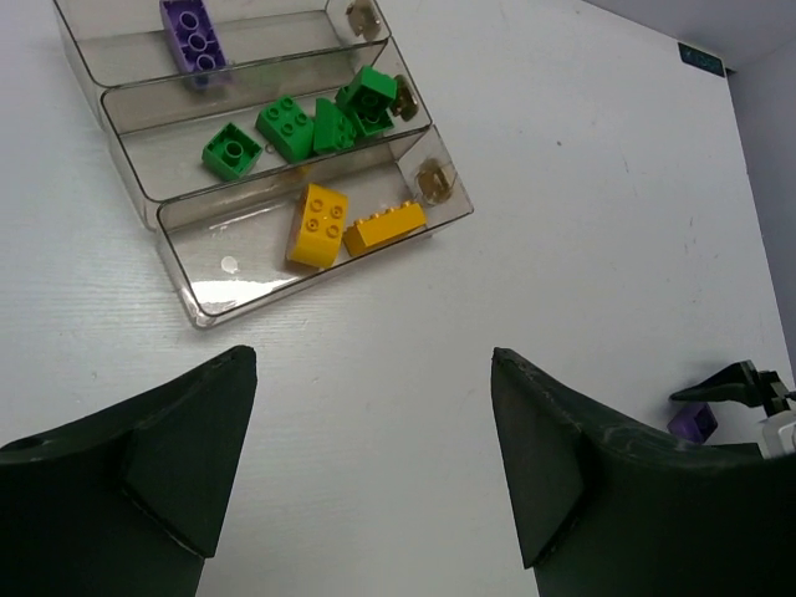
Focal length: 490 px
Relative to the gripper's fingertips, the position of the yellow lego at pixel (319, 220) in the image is higher.
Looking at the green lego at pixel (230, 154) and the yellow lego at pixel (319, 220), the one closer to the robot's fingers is the yellow lego.
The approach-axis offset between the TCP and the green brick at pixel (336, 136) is 272 mm.
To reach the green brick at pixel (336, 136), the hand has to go left.
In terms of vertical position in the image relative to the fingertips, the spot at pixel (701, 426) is further down.
